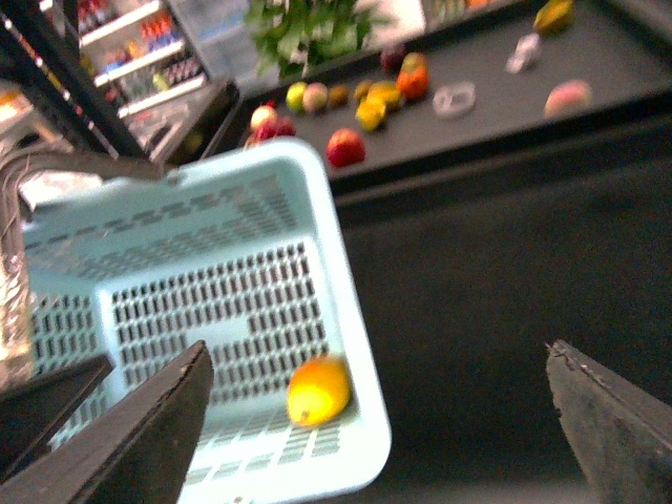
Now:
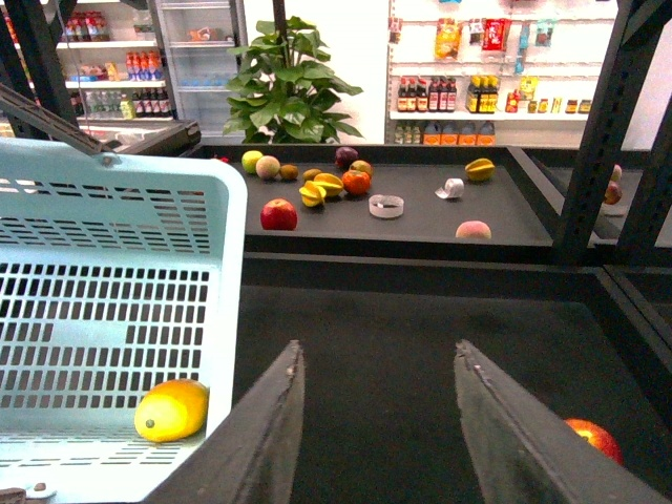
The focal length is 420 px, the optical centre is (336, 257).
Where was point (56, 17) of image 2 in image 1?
[66, 26]
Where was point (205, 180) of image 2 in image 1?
[274, 164]
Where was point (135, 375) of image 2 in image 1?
[271, 360]
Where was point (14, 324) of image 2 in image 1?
[154, 343]
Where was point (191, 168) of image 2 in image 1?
[257, 157]
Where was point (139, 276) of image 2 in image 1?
[240, 267]
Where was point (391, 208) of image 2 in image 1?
[460, 101]
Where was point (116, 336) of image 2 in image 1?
[241, 330]
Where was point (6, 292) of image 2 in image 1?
[136, 316]
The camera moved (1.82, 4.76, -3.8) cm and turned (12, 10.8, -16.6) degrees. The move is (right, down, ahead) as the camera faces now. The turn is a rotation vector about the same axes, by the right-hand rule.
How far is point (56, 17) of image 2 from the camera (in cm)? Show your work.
Same point in image 1: (66, 26)
Lens distortion: small
With the camera's turn undone = (66, 26) rotated by (-12, -10.8, 16.6) degrees = (50, 31)
Shift in y = 31 - 17 = 14 px
Pixels from centre = 31 - 257 = -226 px
Depth = (focal length × move down - pixels from centre × move ahead) / shift = (420 × 4.76 - (-226) × (-3.8)) / 14 = (1999.2 - 858.8) / 14 = 1140.4 / 14 = 81.5 cm
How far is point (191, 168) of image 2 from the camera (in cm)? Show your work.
Same point in image 1: (257, 157)
Lens distortion: small
With the camera's turn undone = (257, 157) rotated by (-12, -10.8, 16.6) degrees = (196, 213)
Shift in y = 213 - 168 = 45 px
Pixels from centre = 213 - 257 = -44 px
Depth = (focal length × move down - pixels from centre × move ahead) / shift = (420 × 4.76 - (-44) × (-3.8)) / 45 = (1999.2 - 167.2) / 45 = 1832 / 45 = 40.7 cm
